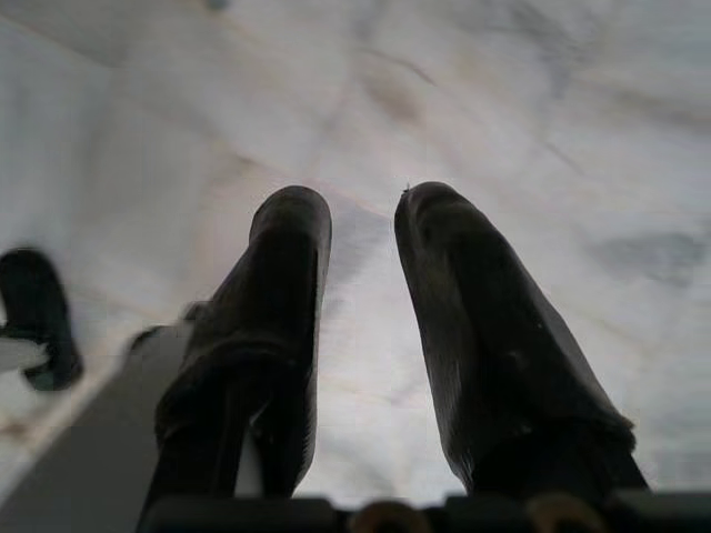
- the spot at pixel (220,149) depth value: 618 millimetres.
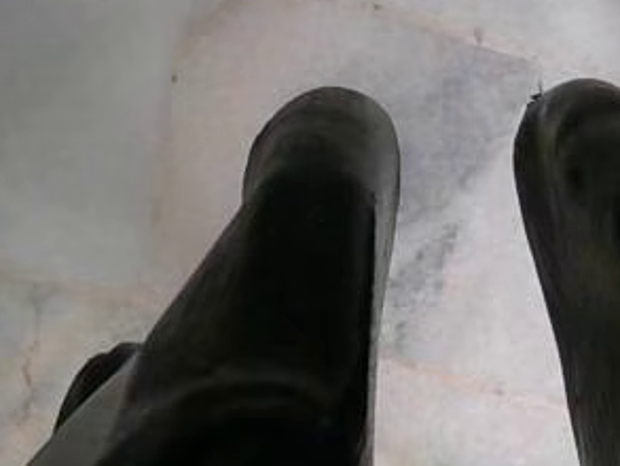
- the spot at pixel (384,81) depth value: 633 millimetres.
